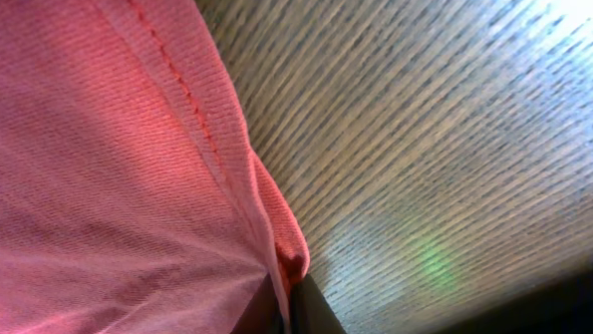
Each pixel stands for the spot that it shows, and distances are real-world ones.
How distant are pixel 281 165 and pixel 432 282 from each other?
5.9 cm

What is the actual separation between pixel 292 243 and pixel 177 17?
55 millimetres

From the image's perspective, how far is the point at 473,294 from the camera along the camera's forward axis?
0.316 feet

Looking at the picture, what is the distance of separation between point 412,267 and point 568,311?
0.178 ft

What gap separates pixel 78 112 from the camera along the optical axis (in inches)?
2.42

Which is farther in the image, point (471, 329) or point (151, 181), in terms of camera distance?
point (471, 329)

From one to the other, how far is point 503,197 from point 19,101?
0.102 metres

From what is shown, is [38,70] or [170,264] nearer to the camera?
[38,70]

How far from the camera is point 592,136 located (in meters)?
0.062

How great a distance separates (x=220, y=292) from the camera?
0.098 meters

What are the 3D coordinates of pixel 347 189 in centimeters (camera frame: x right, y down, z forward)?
(1.1, 0.5, 7.3)

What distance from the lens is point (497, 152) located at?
0.065 metres

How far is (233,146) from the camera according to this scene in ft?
0.210

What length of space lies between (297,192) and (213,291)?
48mm

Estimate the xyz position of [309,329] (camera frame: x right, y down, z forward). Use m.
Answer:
(0.002, 0.031, 0.061)

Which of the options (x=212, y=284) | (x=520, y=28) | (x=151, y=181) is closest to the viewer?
(x=520, y=28)

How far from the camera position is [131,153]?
6.7 centimetres

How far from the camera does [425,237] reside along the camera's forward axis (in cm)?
8.2

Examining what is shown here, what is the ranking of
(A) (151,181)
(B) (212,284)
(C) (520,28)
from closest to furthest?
(C) (520,28) < (A) (151,181) < (B) (212,284)

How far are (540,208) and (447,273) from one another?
0.029m

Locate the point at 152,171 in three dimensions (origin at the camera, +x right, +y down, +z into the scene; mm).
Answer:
(-32, 1, 71)

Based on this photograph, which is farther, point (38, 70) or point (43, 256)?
point (43, 256)

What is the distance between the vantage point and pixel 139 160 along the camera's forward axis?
68mm
